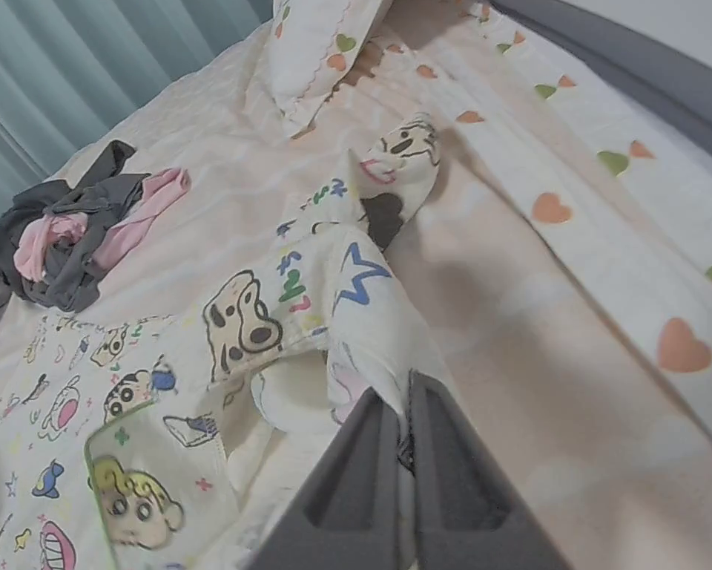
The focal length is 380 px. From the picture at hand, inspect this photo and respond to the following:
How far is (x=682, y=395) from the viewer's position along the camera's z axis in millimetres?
115

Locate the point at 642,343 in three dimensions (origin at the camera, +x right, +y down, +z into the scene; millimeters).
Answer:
(112, 29, 131)

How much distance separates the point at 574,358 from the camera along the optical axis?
14.2 cm

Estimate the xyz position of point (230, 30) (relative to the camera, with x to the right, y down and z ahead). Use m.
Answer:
(-0.476, -0.870, 1.139)

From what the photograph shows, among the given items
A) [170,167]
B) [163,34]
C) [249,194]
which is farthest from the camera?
[163,34]

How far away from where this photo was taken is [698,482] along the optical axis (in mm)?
99

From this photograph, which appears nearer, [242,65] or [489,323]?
[489,323]

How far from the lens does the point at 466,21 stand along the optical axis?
0.39 meters

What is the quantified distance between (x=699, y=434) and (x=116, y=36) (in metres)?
1.65

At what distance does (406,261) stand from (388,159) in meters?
0.06

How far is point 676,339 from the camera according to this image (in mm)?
124

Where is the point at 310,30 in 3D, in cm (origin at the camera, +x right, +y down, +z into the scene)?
(-5.8, -28.0, 36.9)

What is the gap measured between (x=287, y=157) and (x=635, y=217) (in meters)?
0.31

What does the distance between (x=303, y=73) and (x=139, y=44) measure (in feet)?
3.86

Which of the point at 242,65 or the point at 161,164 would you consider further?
the point at 242,65

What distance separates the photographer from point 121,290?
0.37 metres

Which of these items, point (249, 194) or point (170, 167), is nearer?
point (249, 194)

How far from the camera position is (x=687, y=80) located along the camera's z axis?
0.543 ft

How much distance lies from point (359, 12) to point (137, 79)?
4.187 feet

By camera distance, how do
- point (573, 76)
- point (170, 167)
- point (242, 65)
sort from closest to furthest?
point (573, 76) → point (170, 167) → point (242, 65)

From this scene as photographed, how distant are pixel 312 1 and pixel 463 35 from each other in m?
0.18

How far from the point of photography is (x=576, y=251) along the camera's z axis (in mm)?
171

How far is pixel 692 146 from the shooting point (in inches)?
6.94
